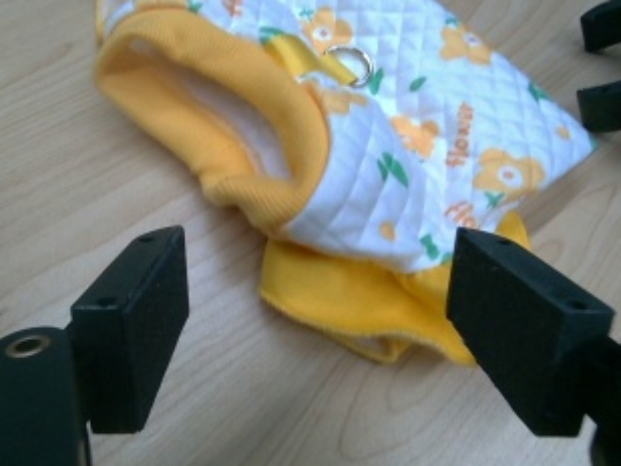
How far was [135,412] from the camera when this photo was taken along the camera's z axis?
6.7 centimetres

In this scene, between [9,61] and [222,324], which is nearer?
[222,324]

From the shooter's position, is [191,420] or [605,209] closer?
[191,420]

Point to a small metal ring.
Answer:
[352,61]

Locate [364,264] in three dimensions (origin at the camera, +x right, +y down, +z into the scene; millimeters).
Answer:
(18, 11, 150)

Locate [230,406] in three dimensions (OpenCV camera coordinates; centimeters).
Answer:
(-2.6, 5.5, 13.6)

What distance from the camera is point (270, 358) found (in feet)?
0.48

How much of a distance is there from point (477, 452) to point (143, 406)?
4.55 inches

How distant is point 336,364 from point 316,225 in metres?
0.05

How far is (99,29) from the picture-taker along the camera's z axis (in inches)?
8.48

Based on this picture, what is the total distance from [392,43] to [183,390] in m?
0.17

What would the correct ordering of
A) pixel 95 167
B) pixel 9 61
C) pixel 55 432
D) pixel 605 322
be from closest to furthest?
pixel 55 432
pixel 605 322
pixel 95 167
pixel 9 61

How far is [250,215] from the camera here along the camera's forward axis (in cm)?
14.1

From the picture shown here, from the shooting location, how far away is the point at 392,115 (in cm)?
20.0

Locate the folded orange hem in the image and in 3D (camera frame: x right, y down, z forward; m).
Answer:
(354, 302), at (0.014, 0.023, 0.146)

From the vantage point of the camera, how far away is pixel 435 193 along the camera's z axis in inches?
6.59

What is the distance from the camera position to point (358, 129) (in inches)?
5.89

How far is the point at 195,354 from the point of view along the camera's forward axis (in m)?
0.14

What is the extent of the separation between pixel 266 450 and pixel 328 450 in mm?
19
